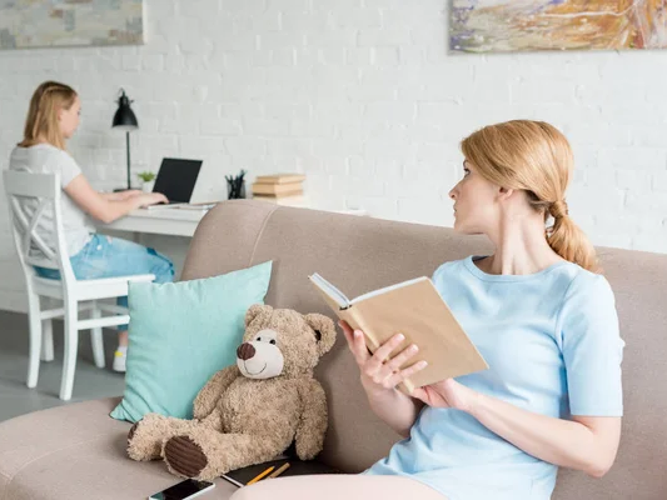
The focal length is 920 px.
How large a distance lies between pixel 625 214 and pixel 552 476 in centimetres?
184

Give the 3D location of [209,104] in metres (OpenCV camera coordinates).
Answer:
(-0.57, -0.67, 4.19)

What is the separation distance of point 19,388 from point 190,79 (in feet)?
5.16

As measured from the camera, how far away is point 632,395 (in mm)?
1541

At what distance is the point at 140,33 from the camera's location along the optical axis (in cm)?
434

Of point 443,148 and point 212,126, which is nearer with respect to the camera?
point 443,148

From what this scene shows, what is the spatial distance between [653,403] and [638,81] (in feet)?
6.02

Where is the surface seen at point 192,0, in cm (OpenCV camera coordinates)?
(-64, -114, 417)

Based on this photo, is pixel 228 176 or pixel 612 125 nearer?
pixel 612 125

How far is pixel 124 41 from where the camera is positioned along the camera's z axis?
174 inches

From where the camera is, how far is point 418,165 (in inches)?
142

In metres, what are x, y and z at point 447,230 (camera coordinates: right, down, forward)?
(0.24, -0.04, 1.93)

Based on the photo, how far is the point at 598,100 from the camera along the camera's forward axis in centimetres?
317

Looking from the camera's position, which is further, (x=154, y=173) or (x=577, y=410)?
(x=154, y=173)

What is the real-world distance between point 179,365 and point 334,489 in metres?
0.75

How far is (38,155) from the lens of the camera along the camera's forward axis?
377 cm

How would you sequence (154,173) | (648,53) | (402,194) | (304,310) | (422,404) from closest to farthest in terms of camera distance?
(422,404)
(304,310)
(648,53)
(402,194)
(154,173)

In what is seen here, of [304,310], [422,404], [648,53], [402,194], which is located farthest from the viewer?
[402,194]

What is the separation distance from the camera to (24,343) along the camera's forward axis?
452 centimetres

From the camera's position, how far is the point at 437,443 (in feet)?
5.09

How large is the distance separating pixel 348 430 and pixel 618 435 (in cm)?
66

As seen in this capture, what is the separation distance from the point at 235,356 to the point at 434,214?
5.61 ft

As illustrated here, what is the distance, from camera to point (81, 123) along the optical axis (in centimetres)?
464
